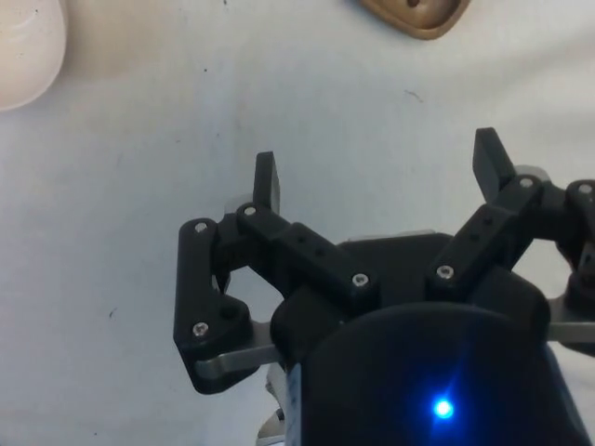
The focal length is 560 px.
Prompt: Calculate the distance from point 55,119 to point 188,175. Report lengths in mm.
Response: 104 millimetres

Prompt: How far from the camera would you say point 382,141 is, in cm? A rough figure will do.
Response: 44 centimetres

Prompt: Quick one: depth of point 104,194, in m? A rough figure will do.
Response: 0.47 metres

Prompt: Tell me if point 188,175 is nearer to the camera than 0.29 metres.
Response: no

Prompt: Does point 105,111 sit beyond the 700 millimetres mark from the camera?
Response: no

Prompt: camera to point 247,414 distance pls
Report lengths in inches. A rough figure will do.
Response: 26 inches

